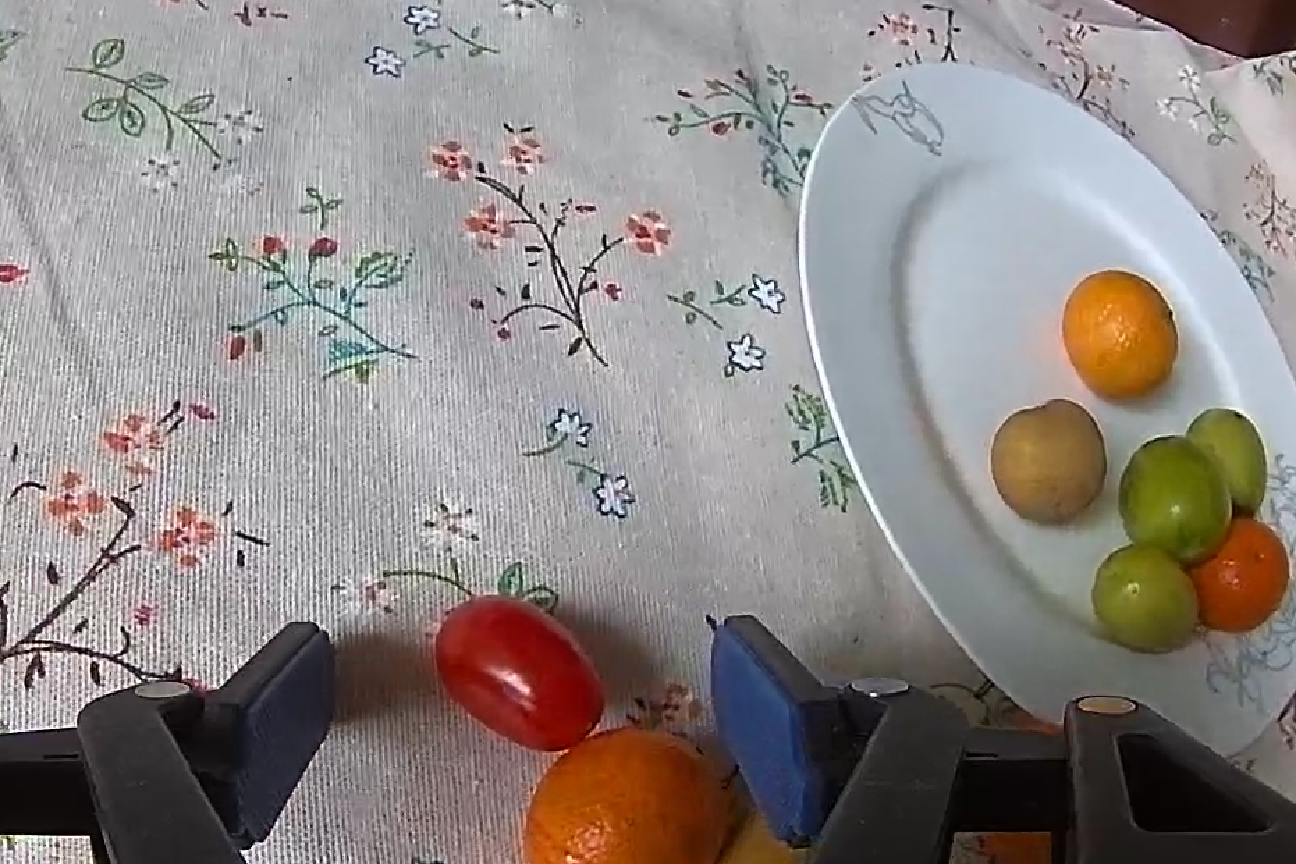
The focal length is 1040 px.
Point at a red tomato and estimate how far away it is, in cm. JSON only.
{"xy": [510, 658], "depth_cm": 15.7}
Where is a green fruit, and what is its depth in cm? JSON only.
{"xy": [1174, 501], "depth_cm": 21.2}
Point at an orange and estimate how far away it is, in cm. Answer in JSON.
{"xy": [625, 828], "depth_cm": 14.3}
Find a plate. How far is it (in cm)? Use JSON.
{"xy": [965, 194], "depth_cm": 26.3}
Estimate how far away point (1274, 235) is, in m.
0.341
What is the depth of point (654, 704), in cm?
17.9
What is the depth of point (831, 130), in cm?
24.1
